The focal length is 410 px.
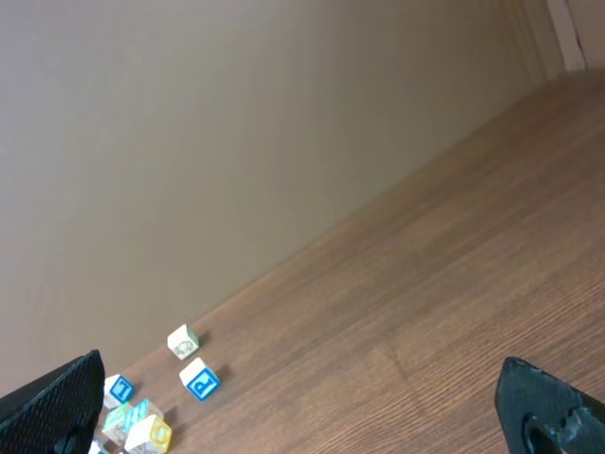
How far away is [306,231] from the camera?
25.27 inches

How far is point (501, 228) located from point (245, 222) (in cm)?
35.4

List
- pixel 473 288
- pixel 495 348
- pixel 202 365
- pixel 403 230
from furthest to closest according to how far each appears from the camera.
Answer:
pixel 403 230
pixel 202 365
pixel 473 288
pixel 495 348

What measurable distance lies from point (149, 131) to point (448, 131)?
1.460 ft

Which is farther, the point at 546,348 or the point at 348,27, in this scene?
the point at 348,27

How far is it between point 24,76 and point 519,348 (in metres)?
0.618

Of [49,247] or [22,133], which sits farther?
[49,247]

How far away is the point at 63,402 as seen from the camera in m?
0.080

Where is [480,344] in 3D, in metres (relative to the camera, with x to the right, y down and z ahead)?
(0.136, 0.090, 0.312)

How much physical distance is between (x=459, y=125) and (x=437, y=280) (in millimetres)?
337

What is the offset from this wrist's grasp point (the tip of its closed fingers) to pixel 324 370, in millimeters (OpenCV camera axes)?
(22, 101, 292)

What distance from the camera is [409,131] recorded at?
627mm

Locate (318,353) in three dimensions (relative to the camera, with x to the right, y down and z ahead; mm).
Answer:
(16, 127, 411)

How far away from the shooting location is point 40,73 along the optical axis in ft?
1.683

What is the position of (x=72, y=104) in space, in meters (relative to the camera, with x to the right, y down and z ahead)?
(-0.301, -0.161, 0.529)

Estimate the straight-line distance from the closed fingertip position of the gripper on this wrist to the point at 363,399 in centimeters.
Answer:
26.5

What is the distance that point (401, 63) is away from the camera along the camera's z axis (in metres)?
0.596

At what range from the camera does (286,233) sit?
638 millimetres

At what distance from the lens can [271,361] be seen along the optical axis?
44.5 cm

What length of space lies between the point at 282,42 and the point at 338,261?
0.309 metres

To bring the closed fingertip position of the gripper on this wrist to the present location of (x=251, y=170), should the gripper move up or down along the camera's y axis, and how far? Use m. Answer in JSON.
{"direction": "up", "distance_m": 0.117}

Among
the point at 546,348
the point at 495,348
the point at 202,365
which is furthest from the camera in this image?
the point at 202,365

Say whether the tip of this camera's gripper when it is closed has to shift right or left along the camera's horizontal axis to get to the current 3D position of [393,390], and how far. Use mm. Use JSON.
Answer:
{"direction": "right", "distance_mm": 73}

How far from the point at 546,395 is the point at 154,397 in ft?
1.738

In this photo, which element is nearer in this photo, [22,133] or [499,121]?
[22,133]

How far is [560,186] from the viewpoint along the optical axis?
0.416m

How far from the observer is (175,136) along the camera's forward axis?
56.6 centimetres
